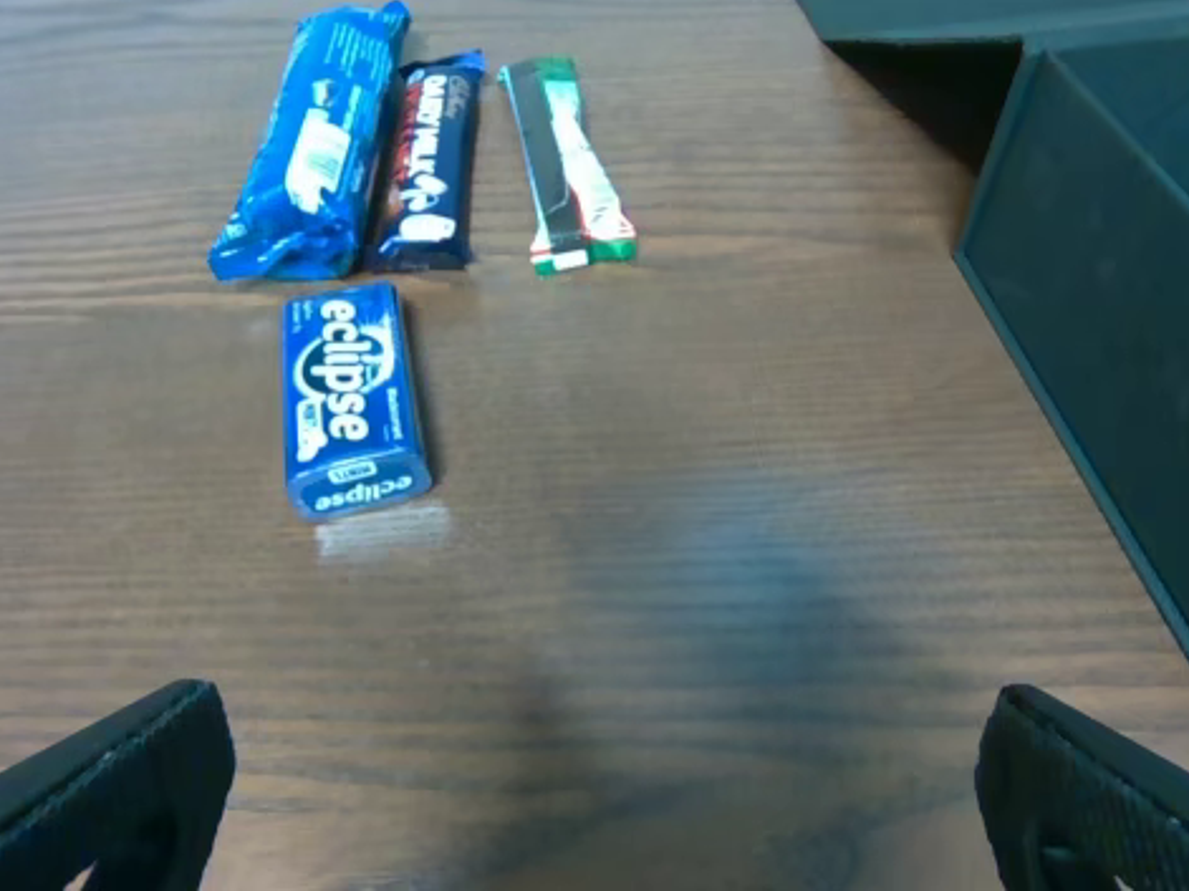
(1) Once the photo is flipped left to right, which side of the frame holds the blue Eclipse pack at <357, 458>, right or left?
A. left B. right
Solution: B
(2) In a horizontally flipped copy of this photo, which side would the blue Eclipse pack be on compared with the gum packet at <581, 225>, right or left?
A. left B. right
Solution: B
